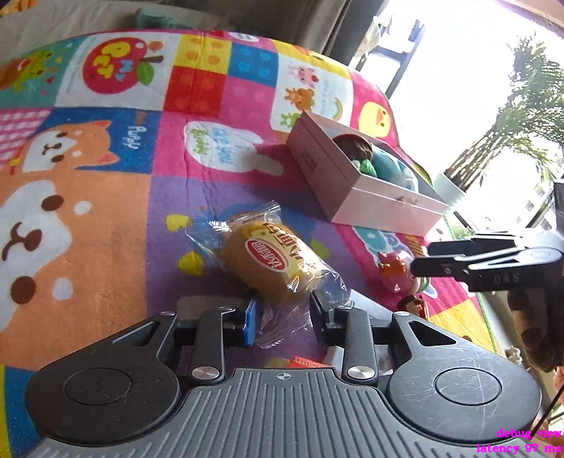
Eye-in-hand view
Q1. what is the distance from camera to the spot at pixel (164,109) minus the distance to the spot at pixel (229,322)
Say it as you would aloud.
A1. two hundred seventy millimetres

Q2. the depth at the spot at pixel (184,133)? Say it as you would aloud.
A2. three hundred thirty-one millimetres

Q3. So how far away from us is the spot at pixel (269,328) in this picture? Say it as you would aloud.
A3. one hundred forty millimetres

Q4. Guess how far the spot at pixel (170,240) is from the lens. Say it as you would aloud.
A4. one hundred ninety-two millimetres

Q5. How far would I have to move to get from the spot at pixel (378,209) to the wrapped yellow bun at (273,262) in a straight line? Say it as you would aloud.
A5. two hundred twelve millimetres

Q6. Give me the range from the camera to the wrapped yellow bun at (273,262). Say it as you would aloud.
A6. one hundred thirty-six millimetres

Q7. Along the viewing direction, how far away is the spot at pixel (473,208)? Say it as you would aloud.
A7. one thousand seven hundred fifty-six millimetres

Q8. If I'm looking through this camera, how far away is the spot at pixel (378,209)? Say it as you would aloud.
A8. three hundred five millimetres

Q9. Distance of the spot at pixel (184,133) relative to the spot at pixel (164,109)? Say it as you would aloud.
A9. ninety-four millimetres

